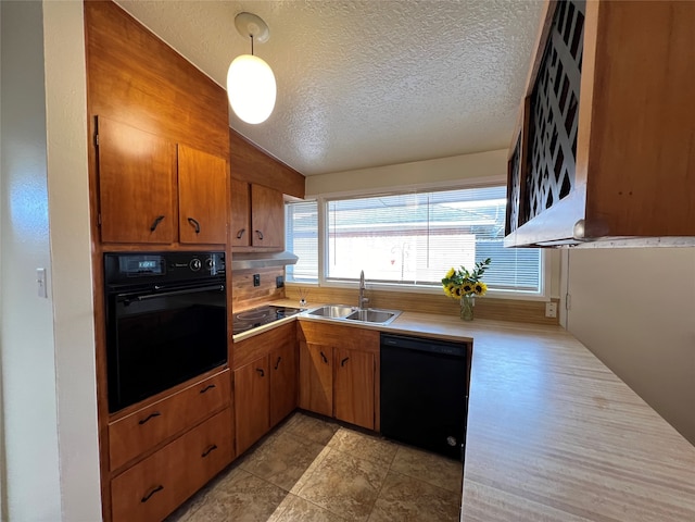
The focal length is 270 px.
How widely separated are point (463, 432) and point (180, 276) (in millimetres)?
2046

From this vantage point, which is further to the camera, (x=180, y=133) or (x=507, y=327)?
(x=507, y=327)

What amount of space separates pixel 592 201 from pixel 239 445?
2.27m

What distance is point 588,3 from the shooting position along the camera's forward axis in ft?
1.12

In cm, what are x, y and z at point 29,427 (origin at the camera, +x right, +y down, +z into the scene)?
(-139, 73, 119)

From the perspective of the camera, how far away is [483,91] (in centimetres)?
152

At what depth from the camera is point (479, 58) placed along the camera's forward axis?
1289mm

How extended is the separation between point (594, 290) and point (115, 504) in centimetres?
291

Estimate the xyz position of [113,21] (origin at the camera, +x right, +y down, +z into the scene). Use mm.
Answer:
(-1030, -1054, 1194)

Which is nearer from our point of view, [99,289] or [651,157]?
[651,157]

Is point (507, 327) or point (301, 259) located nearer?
point (507, 327)

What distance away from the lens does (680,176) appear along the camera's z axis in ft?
0.96

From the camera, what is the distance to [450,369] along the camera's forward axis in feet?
6.12

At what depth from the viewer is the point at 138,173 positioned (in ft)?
4.22

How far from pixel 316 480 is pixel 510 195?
7.01ft

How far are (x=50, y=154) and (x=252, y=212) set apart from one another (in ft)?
4.30

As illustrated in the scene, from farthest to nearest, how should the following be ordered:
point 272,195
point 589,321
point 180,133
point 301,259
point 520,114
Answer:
point 301,259
point 272,195
point 589,321
point 180,133
point 520,114

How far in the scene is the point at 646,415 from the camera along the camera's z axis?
0.94 metres

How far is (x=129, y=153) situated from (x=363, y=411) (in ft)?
7.38

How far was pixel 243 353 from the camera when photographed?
1899mm

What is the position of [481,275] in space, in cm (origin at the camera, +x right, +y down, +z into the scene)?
(111, 12, 224)

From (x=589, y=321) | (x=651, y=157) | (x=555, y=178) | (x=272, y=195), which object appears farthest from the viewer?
(x=272, y=195)

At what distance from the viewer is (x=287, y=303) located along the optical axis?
2916 millimetres
